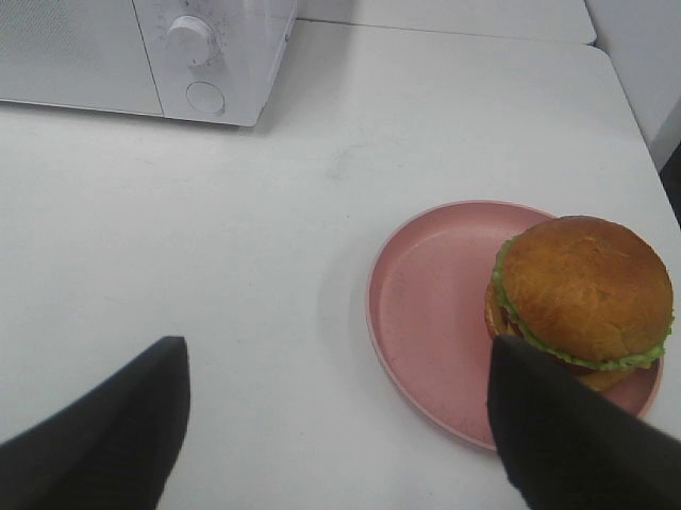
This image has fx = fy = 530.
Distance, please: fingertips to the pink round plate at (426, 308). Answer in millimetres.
288 millimetres

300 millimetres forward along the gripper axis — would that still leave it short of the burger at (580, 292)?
Nope

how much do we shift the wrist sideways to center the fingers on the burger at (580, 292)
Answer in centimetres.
Right by 14.1 centimetres

